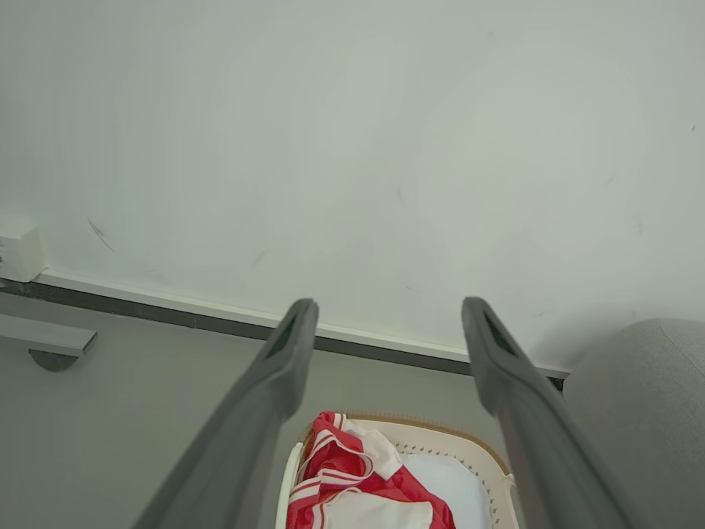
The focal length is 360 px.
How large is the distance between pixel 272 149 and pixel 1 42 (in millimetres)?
369

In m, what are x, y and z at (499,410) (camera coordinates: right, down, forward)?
(0.032, 0.032, 0.076)

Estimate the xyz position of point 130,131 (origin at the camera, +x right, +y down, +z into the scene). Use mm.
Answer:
(-320, -192, 543)

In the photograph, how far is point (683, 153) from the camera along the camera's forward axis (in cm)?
52.2

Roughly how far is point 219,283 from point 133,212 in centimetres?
17.8

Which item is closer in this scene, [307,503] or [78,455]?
[307,503]

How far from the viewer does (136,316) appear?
28.17 inches

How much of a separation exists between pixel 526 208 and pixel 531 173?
0.194ft

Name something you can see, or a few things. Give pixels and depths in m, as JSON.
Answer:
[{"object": "clothing", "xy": [358, 477], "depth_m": 0.407}]

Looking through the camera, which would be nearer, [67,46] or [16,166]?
[67,46]

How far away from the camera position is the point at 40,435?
19.90 inches

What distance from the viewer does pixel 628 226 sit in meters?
0.593

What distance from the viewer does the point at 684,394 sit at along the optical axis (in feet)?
1.452

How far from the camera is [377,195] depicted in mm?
580

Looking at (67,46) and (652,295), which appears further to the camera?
(652,295)

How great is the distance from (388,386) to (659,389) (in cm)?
45.6

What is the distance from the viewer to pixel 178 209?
0.607m

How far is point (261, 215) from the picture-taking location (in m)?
0.608
